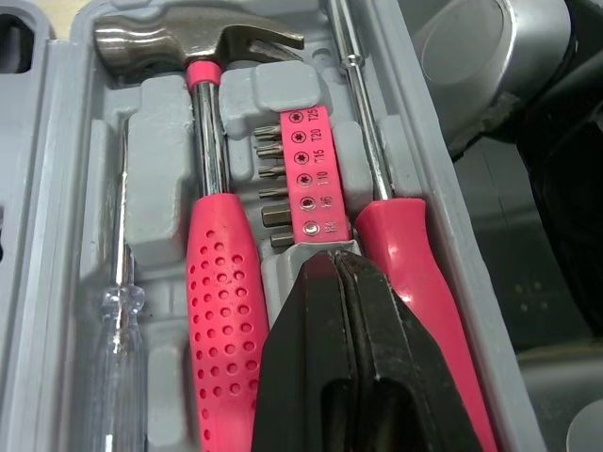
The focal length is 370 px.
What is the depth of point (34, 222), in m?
0.10
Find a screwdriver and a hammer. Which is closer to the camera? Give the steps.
Screwdriver: pixel (390, 225), depth ~ 10.2 cm
Hammer: pixel (198, 40), depth ~ 13.0 cm
Depths: 10.2 < 13.0
Answer: screwdriver
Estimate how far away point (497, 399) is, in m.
0.09
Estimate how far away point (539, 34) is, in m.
0.22
